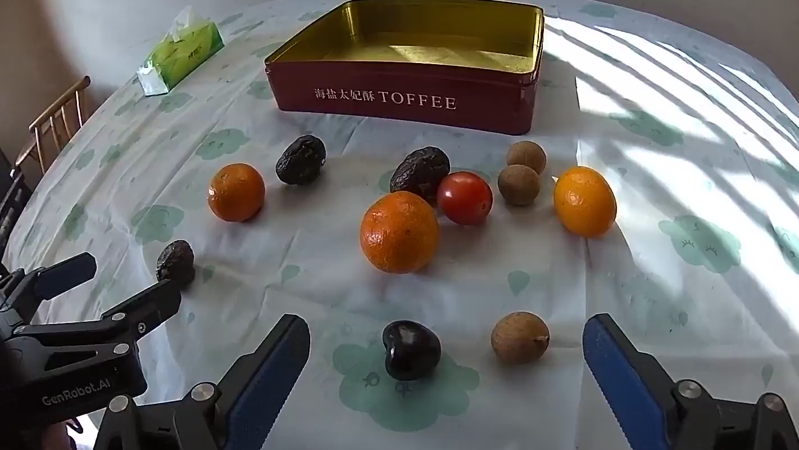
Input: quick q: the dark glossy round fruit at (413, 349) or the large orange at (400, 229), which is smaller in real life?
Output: dark glossy round fruit
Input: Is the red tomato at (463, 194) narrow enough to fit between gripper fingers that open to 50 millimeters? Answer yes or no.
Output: Yes
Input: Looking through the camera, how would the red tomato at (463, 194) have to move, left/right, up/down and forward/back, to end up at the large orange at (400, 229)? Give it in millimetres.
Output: 30 to the left, 18 down, 24 back
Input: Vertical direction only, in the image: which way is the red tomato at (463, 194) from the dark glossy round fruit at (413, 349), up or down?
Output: up
